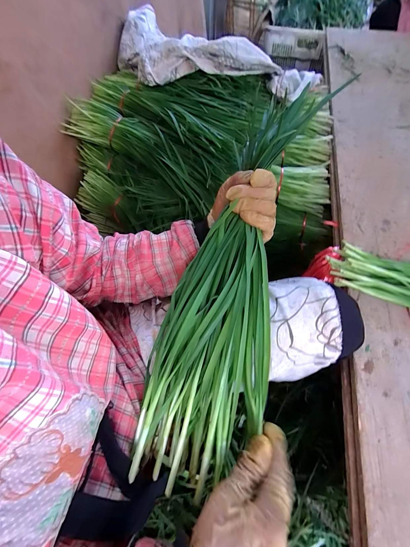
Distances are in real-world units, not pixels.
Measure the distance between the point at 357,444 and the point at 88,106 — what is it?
0.84 m

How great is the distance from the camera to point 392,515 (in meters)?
0.25

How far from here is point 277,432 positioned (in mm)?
264

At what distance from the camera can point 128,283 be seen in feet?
1.10

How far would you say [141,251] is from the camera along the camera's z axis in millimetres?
326

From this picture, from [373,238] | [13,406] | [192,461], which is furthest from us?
[373,238]

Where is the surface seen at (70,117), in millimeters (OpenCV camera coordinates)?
(-331, -383, 591)

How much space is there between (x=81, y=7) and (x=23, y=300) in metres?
0.80

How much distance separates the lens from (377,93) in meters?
0.69

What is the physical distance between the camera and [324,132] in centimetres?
65.2

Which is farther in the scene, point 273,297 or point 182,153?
point 182,153

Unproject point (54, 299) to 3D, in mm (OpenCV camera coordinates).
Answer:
(-125, 21, 200)

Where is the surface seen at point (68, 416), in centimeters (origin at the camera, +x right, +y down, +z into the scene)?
(-11.3, 11.8, 19.9)

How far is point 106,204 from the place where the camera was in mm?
632

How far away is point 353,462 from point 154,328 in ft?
0.96

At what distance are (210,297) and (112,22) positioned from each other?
902 millimetres

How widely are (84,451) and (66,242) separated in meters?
0.19

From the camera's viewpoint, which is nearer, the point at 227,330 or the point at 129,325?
the point at 227,330

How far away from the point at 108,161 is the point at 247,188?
0.50m

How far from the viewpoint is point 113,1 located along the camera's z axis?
26.60 inches

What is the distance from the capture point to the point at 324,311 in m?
0.30

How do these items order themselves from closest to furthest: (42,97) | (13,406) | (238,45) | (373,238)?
(13,406)
(373,238)
(42,97)
(238,45)

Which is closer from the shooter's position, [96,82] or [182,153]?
[182,153]
